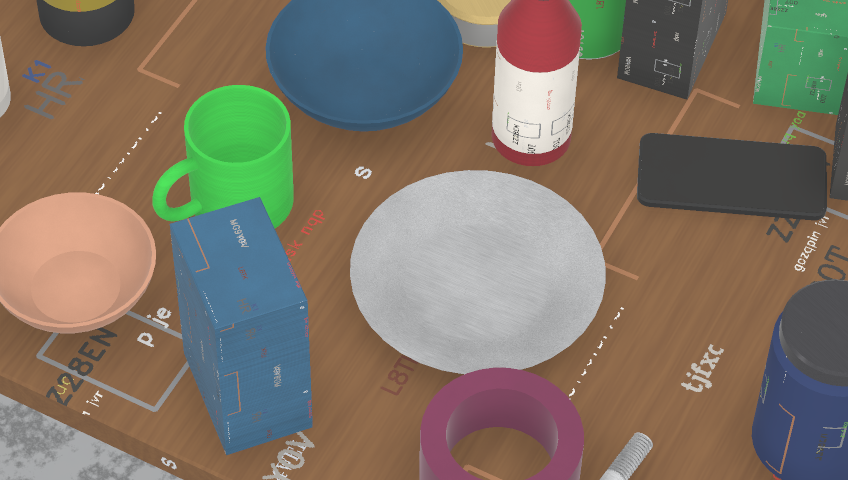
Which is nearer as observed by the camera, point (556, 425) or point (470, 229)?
point (556, 425)

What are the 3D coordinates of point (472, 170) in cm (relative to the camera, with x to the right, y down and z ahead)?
(3.6, -5.2, 182.6)

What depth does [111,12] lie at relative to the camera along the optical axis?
1.90 m

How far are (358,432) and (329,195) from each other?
213mm

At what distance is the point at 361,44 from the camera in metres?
1.92

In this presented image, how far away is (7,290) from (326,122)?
27.0 cm

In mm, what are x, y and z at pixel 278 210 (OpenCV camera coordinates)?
(-107, -22, 1800)

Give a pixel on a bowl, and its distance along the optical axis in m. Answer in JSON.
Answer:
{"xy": [364, 59], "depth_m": 1.911}

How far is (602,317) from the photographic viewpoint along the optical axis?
5.799 ft

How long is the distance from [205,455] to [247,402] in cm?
6.5

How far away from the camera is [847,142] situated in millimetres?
1784

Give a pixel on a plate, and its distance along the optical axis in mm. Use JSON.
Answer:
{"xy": [477, 272], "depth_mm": 1786}

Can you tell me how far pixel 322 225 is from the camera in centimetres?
181.5

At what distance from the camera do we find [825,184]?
183.6 cm

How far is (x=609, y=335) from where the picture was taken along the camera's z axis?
1.76 meters

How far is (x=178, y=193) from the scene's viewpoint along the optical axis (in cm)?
183.2

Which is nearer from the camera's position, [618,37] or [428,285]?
[428,285]

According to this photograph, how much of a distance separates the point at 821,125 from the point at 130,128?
53.2cm

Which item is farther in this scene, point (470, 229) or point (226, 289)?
point (470, 229)
